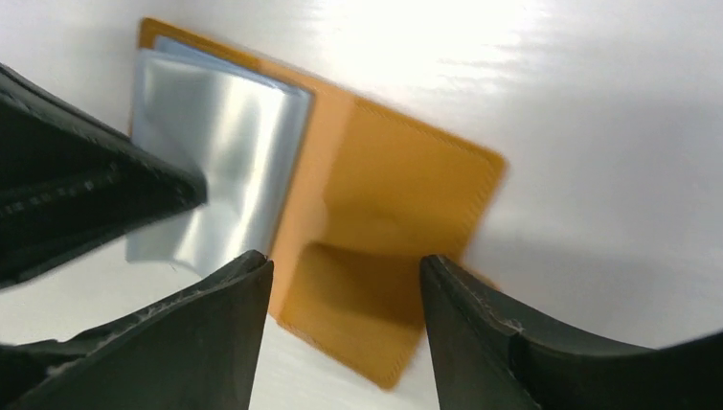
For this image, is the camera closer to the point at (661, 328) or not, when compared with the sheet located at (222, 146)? Yes
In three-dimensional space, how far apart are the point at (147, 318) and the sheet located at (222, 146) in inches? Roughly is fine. 4 inches
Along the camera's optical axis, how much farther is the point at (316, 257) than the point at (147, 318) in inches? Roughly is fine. 4 inches
